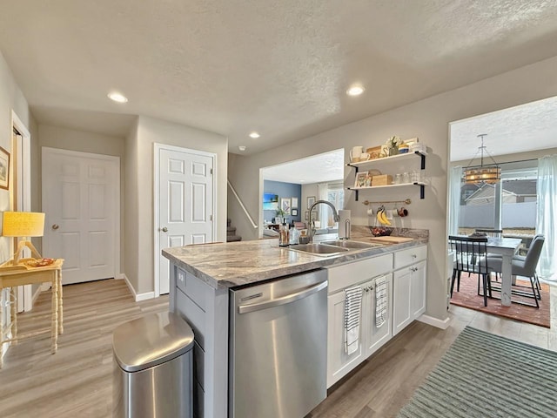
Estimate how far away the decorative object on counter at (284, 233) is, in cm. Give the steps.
Edge pixels: (284, 223), (284, 246)
True size ≈ 19.8 cm
Apparent size = 246 - 223 = 23 px
Focal length ≈ 240 px
Distance = focal length · true size / apparent size = 240 · 19.8 / 23 = 206.6 cm
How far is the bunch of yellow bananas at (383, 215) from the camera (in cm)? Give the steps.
Edge pixels: (381, 205), (390, 226)
True size ≈ 27.2 cm
Apparent size = √((390 - 381)² + (226 - 205)²) = 23 px
Distance = focal length · true size / apparent size = 240 · 27.2 / 23 = 283.8 cm
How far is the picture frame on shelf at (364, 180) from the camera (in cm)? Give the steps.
Edge pixels: (355, 179), (371, 179)
True size ≈ 20.6 cm
Apparent size = 371 - 355 = 16 px
Distance = focal length · true size / apparent size = 240 · 20.6 / 16 = 309.0 cm
